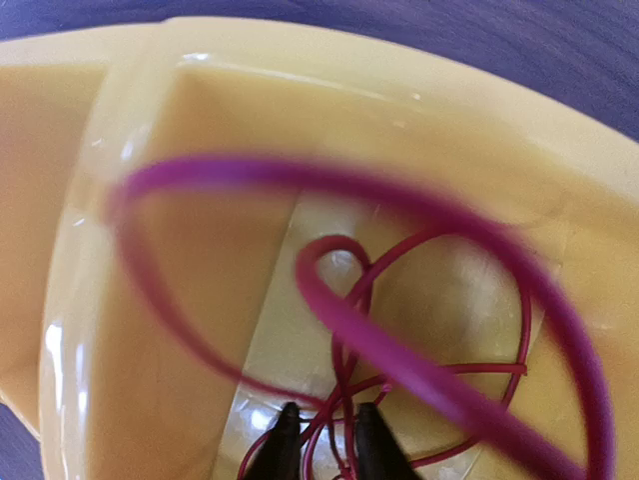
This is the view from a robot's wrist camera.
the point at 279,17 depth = 13 cm
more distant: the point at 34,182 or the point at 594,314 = The point at 34,182
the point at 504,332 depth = 10 cm
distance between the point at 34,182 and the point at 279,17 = 14 cm
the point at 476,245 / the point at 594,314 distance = 6 cm
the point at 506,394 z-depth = 10 cm
